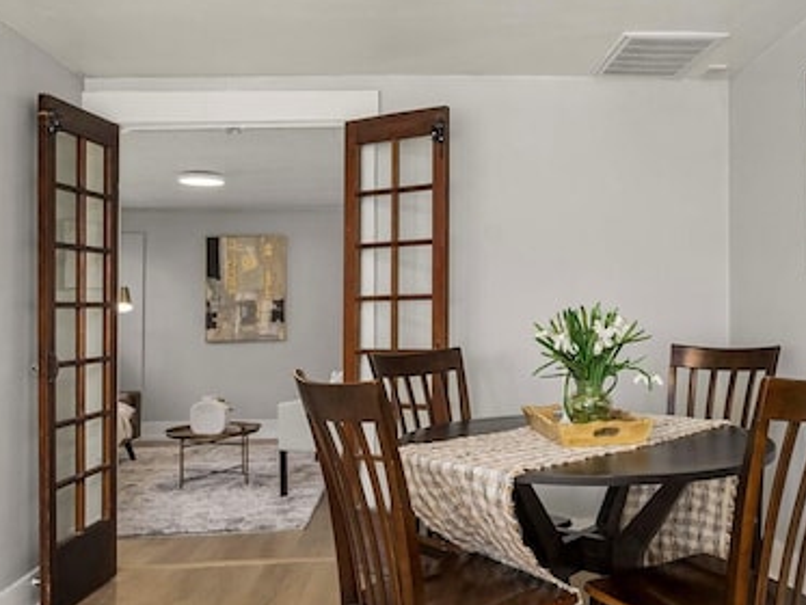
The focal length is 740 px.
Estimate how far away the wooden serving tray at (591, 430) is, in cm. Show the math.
Endpoints: (525, 419), (653, 431)
Real span ≈ 38.2 cm
Span in pixels = √((653 - 525)² + (431 - 419)²) = 129 px
Depth = focal length × real span / span in pixels = 740 × 38.2 / 129 = 219.1 cm
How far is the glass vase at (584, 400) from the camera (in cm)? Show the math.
Endpoints: (562, 402), (612, 402)
Real span ≈ 15.4 cm
Span in pixels = 612 - 562 = 50 px
Depth = focal length × real span / span in pixels = 740 × 15.4 / 50 = 227.9 cm
